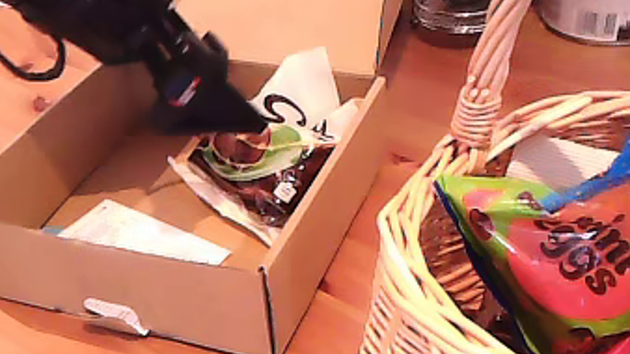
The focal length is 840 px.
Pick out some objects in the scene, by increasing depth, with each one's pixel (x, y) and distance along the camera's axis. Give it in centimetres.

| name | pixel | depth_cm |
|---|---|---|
| white paper | [560, 164] | 39.0 |
| brown white snack bag | [256, 181] | 51.9 |
| white paper | [112, 224] | 54.3 |

